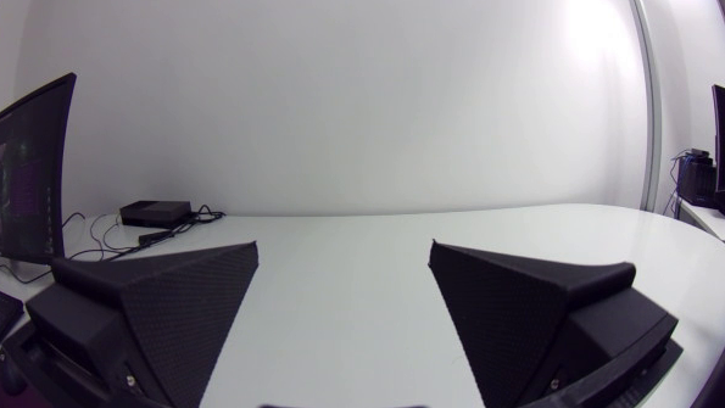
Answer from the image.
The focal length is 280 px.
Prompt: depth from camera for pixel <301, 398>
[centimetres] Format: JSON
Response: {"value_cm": 22.4}

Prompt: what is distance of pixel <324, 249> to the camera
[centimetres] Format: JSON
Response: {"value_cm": 58.3}

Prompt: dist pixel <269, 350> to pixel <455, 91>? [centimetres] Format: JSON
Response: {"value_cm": 75.8}

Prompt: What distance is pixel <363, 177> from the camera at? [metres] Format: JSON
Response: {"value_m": 0.781}

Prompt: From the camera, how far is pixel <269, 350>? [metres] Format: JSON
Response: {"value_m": 0.291}

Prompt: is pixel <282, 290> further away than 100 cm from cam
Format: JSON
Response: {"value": false}

